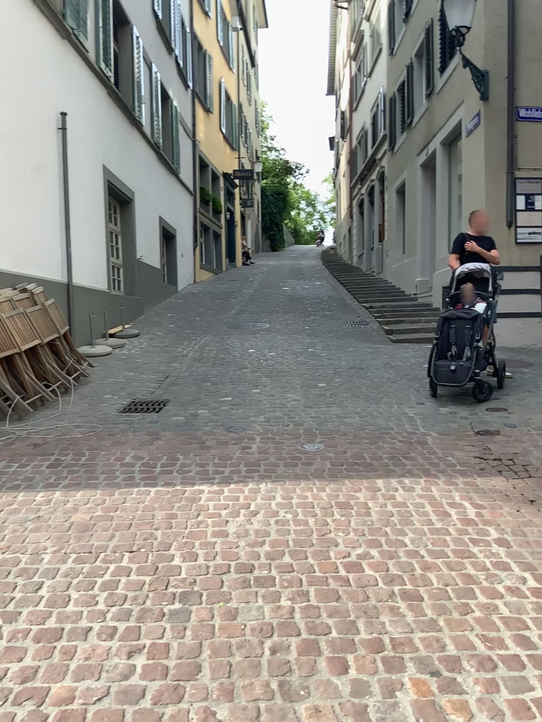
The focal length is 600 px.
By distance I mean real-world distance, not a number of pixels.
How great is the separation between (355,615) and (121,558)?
1.10m

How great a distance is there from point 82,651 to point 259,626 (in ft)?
2.12

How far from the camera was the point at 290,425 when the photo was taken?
4.75 m

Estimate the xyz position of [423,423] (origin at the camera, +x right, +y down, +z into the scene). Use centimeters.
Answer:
(125, 57, 488)

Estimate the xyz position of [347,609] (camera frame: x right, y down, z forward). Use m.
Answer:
(0.31, 1.02, 2.40)

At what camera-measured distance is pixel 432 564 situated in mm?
2736

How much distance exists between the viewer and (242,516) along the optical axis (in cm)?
321

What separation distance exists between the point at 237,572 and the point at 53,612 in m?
0.76

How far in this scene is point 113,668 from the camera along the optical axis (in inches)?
80.8

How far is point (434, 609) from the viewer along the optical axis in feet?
7.86

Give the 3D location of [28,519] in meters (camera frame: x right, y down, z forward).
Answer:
(-1.27, 0.87, 3.17)

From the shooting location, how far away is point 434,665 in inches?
81.7

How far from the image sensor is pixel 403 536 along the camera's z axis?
3.00 meters

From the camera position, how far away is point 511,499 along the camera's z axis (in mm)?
3439

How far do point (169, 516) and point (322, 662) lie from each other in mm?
1341

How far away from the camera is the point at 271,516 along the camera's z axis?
3.21 m
